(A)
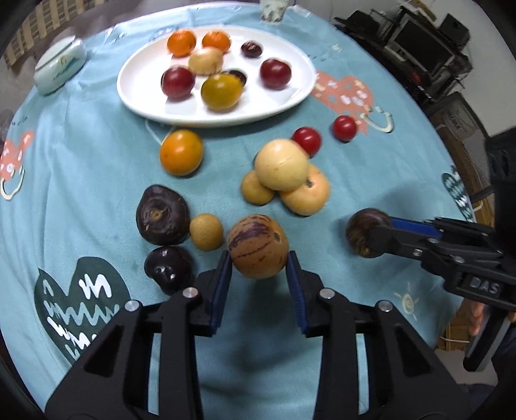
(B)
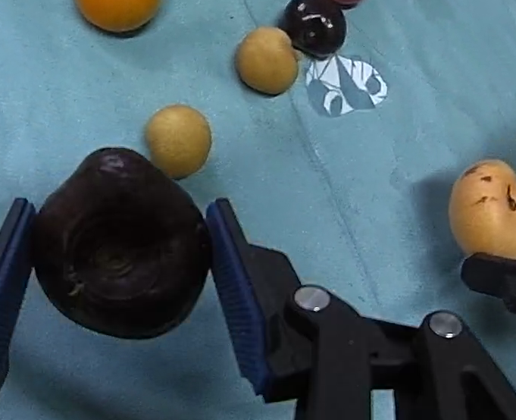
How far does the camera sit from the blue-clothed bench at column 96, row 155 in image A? roughly 6.1 inches
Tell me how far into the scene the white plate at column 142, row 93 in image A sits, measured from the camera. roughly 7.0 inches
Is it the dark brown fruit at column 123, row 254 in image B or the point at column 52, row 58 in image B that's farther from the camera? the point at column 52, row 58 in image B
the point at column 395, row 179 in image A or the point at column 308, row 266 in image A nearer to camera the point at column 308, row 266 in image A
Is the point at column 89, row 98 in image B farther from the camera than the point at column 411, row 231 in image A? yes
